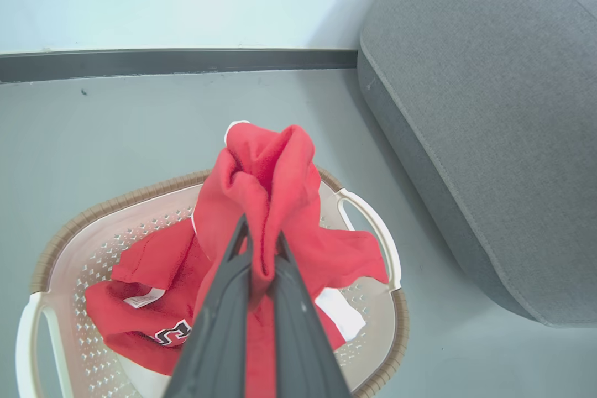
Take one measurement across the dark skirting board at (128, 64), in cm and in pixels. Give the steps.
True size ≈ 4.7 cm
Edge pixels: (128, 49), (129, 75)
Apparent size = √((129 - 128)² + (75 - 49)²) = 26 px
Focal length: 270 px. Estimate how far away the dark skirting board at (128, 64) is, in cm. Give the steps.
Depth = focal length × true size / apparent size = 270 × 4.7 / 26 = 48.8 cm
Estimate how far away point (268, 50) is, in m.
0.538
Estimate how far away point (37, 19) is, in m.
0.373
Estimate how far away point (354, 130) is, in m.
0.545
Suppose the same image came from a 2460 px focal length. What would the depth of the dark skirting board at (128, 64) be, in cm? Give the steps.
Depth = focal length × true size / apparent size = 2460 × 4.7 / 26 = 444.7 cm
